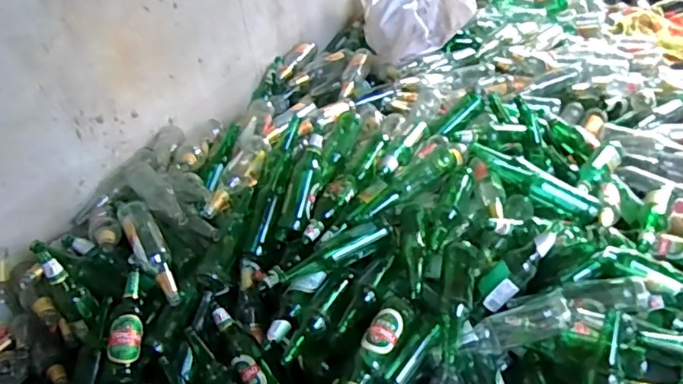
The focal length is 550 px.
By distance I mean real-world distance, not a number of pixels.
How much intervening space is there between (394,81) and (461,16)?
37.9 centimetres

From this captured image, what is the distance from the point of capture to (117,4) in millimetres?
1306

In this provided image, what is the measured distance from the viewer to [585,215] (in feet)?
4.025

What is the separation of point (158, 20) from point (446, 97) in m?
0.805

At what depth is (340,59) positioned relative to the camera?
68.90 inches

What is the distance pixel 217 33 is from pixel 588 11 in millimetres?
1582

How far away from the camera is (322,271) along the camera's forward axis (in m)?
1.152

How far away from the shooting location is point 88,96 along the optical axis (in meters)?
1.301

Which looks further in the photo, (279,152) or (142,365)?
(279,152)

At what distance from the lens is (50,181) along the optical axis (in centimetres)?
125.9

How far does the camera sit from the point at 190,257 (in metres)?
1.240

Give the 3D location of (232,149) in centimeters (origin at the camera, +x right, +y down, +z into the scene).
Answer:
(-27.9, -10.8, 139.8)

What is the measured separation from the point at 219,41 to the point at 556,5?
1.358 metres

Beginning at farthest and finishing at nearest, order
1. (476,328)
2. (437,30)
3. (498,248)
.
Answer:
1. (437,30)
2. (498,248)
3. (476,328)

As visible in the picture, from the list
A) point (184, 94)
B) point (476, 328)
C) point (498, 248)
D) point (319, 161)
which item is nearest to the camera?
point (476, 328)

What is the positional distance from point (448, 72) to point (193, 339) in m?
1.115

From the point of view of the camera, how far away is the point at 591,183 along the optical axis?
1290 mm

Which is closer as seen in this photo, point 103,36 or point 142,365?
point 142,365

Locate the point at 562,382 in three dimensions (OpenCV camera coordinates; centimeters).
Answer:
(40.9, 35.2, 101.7)

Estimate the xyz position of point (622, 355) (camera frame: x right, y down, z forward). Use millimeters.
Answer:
(503, 293, 984)

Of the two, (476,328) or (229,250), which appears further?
(229,250)

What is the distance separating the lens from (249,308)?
1.194 m

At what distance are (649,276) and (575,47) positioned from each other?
106.8 centimetres
